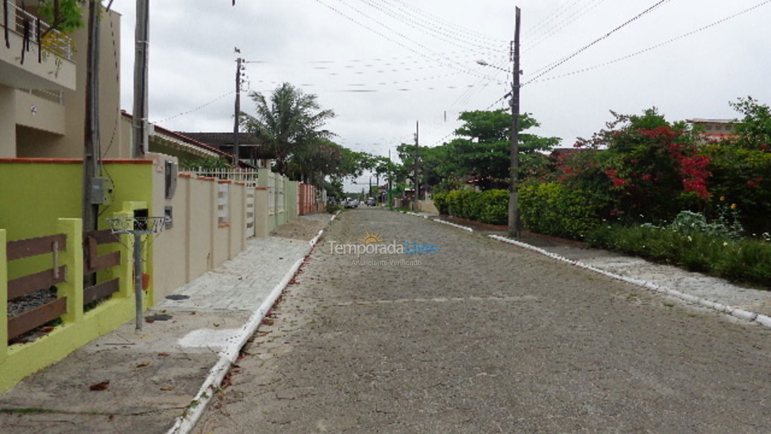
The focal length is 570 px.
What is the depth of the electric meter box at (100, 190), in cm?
703.1
